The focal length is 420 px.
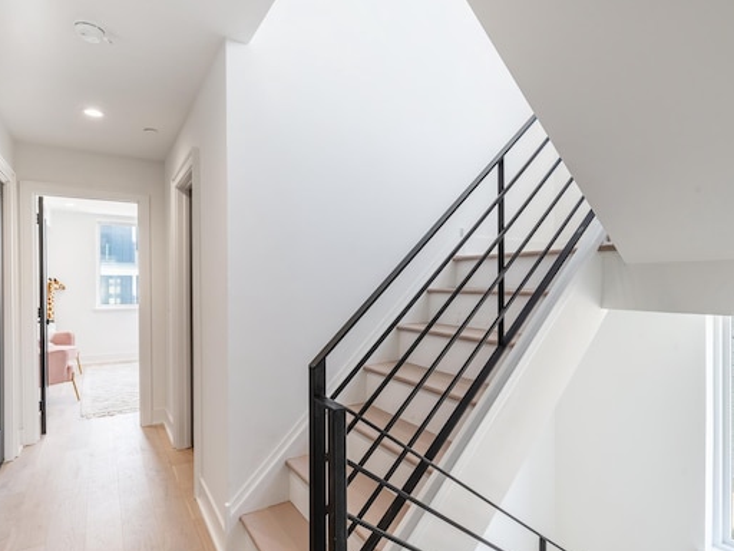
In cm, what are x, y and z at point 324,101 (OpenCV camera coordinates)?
(-23, -96, 232)

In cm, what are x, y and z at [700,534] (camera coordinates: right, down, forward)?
(208, 162, 265)

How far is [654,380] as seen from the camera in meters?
2.92

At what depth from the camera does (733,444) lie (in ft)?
8.77

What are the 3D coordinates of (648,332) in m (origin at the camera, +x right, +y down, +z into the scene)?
(1.97, 0.40, 2.99)

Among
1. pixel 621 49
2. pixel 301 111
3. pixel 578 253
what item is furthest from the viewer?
pixel 301 111

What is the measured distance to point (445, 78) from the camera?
2.78 metres

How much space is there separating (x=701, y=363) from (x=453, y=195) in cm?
191

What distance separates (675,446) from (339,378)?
2.28 metres

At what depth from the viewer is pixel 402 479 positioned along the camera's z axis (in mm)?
1770

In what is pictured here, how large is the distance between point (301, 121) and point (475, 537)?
2.03m

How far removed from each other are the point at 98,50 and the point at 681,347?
3.88 meters

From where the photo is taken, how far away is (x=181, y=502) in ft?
8.50

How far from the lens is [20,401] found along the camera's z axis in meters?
3.35

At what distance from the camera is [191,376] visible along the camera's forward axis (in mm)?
3466

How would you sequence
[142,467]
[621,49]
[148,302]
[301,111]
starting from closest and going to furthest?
[621,49] < [301,111] < [142,467] < [148,302]

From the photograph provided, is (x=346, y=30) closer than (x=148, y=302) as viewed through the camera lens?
Yes

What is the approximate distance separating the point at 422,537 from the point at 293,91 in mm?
2107

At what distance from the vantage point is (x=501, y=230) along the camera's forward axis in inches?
72.1

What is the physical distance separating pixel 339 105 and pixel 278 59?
1.27 feet

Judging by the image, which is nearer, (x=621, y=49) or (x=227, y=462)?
(x=621, y=49)

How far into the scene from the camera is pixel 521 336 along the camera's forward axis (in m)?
1.70
